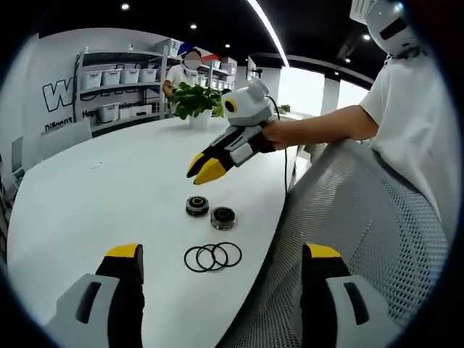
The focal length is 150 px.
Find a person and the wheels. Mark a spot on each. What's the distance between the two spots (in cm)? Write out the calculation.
Person: pixel (182, 69), depth: about 135.7 cm
Wheels: pixel (197, 206), depth: about 26.6 cm
Difference in the image plane: about 134.9 cm
Depth difference = 135.7 - 26.6 = 109.1 cm
Total distance = sqrt(difference in the image plane^2 + depth difference^2) = sqrt(134.9^2 + 109.1^2) = 173.5 cm
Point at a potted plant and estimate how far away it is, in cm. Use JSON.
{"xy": [196, 101], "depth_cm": 80.7}
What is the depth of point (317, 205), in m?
0.229
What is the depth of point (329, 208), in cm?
20.0
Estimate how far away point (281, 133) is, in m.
0.265
